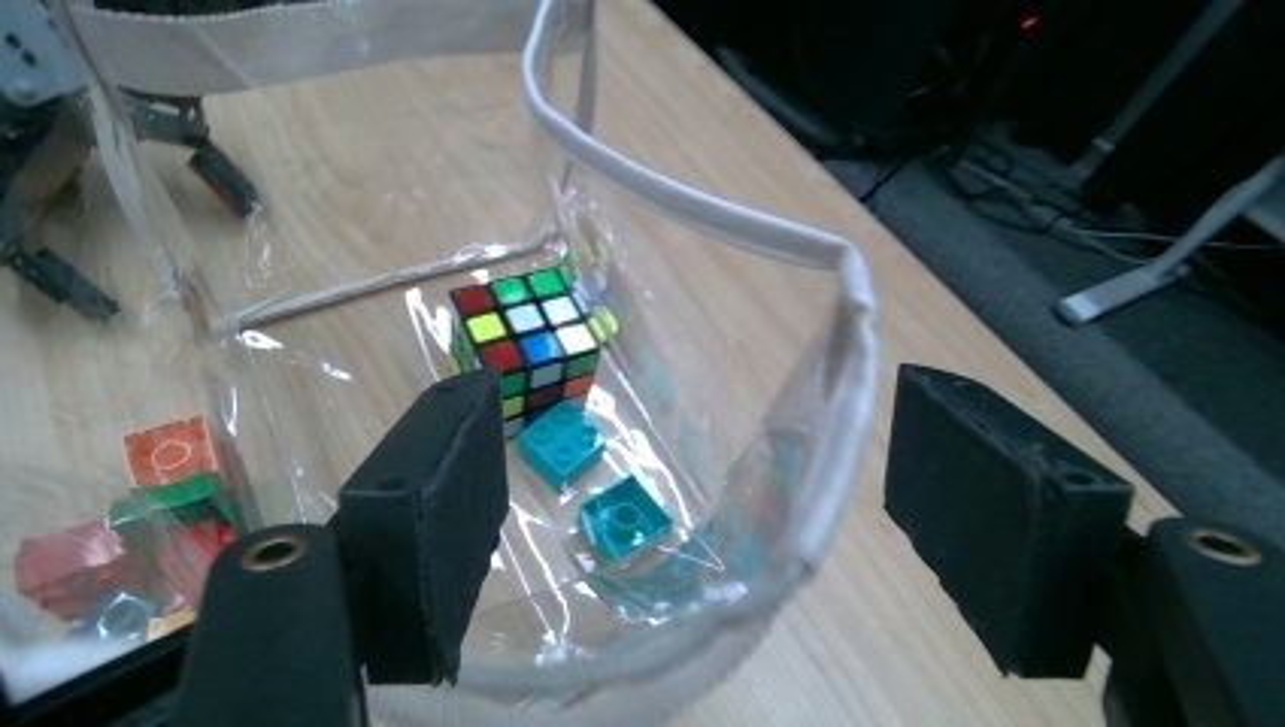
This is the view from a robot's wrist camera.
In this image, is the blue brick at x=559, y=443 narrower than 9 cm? yes
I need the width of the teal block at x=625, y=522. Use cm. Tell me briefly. Maybe 3.5 cm.
